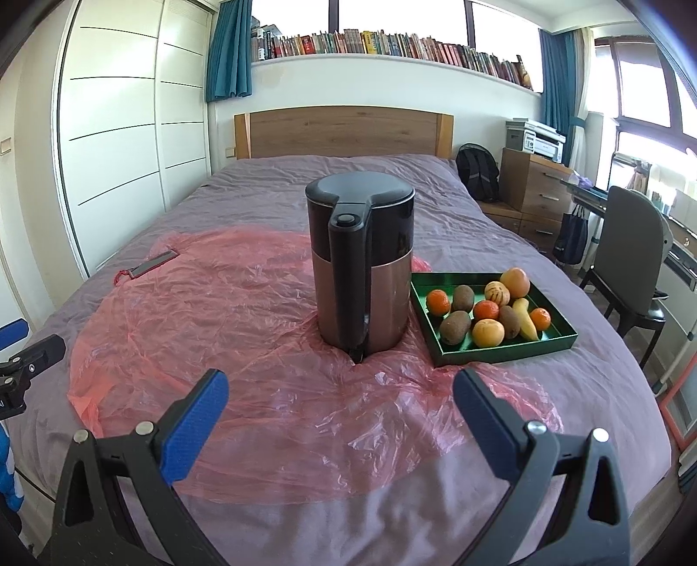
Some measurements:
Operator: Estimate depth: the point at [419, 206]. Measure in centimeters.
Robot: 95.5 centimeters
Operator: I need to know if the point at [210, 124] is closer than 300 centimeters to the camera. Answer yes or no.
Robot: yes
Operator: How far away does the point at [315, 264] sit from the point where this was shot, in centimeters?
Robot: 34.3 centimeters
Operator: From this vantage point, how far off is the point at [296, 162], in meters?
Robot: 1.466 meters
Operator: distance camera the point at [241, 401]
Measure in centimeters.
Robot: 29.4 centimeters
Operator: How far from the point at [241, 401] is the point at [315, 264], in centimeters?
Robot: 19.8 centimeters
